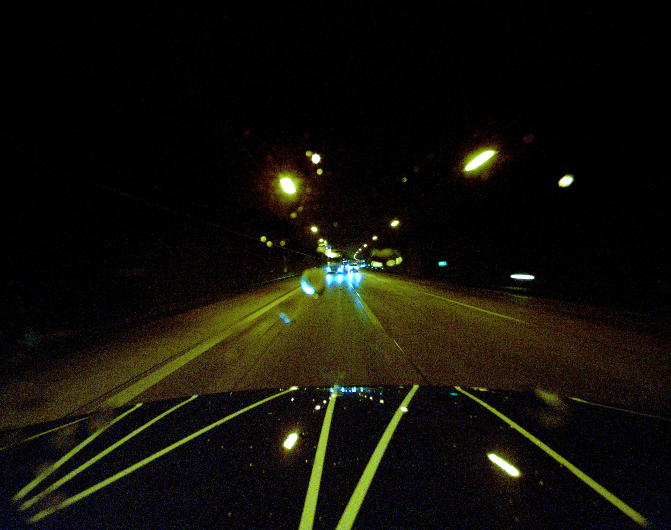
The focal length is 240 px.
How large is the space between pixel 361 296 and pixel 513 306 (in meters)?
6.35

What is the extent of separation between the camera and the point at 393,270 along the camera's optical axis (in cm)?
4184

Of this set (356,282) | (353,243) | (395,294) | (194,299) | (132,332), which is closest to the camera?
(132,332)

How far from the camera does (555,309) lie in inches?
323

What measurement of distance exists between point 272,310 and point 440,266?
18.2 metres

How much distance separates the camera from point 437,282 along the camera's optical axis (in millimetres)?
20203

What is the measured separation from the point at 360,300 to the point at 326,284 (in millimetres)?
9302

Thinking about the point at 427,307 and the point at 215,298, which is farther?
the point at 215,298

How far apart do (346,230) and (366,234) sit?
4.19 meters

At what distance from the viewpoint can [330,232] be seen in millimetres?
29422

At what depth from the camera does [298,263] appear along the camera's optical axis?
3778 centimetres

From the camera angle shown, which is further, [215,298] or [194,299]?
[215,298]

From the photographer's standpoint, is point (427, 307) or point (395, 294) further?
point (395, 294)

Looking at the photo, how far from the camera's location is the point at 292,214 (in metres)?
14.4

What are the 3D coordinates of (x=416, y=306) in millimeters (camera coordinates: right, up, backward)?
(3089, -1525, -9181)

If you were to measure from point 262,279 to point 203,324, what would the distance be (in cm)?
1320

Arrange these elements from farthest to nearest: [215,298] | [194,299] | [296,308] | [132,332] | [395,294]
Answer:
[395,294]
[215,298]
[194,299]
[296,308]
[132,332]

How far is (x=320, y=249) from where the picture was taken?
50.8m

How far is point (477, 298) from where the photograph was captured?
11.2 meters

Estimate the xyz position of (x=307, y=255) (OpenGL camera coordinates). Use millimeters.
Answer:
(-5789, 2408, -46198)

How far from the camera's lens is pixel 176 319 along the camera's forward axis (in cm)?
767

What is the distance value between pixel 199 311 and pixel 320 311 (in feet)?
15.3

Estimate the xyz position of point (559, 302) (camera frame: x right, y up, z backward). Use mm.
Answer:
(8680, -1350, -9177)
